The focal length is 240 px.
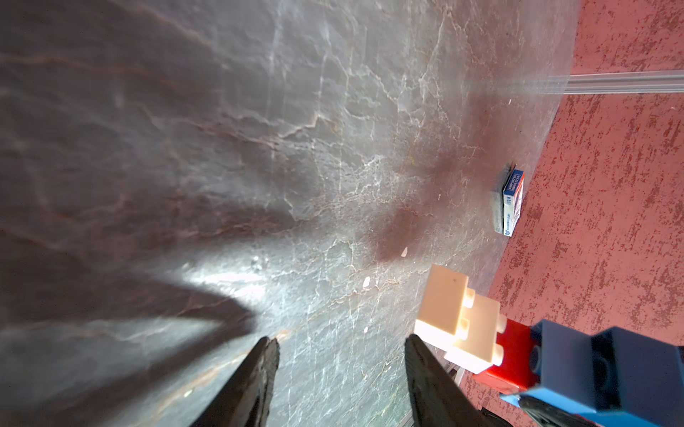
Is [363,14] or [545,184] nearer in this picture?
[363,14]

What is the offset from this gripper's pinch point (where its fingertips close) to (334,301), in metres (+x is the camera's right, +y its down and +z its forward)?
(-0.003, -0.001, 0.046)

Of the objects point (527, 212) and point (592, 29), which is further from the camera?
point (527, 212)

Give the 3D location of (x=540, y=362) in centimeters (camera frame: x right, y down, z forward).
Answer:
(9.4, 6.6, 11.2)

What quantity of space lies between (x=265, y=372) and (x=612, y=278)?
84.4 centimetres

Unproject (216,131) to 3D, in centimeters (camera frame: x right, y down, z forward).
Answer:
(-3.7, -2.3, 7.2)

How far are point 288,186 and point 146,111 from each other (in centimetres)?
4.8

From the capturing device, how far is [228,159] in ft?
0.251

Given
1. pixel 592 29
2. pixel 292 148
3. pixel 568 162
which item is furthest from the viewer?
pixel 568 162

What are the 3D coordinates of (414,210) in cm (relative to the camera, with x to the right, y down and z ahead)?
(5.7, -0.1, 18.5)

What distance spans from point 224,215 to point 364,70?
8.3 centimetres

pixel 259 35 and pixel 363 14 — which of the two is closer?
pixel 259 35

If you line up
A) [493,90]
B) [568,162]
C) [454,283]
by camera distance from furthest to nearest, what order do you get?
[568,162]
[493,90]
[454,283]

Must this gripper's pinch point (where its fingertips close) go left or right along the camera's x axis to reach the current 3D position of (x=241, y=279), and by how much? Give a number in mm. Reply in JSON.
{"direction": "left", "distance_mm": 38}

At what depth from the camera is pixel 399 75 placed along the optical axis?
0.127 m

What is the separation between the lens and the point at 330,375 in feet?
0.533

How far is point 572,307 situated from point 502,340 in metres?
0.712

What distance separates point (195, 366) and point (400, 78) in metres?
0.153

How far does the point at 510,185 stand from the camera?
40.7 centimetres

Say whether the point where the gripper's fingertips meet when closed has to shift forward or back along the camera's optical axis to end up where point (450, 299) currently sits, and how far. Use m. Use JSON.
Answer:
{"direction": "forward", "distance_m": 0.028}

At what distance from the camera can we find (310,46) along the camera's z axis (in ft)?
0.282

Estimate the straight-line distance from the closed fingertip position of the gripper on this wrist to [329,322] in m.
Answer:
0.049

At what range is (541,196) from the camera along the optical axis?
66.7 centimetres

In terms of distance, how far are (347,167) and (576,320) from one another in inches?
31.89

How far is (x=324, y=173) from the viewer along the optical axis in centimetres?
10.8

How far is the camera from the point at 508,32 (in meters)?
0.223

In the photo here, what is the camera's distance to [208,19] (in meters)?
0.063
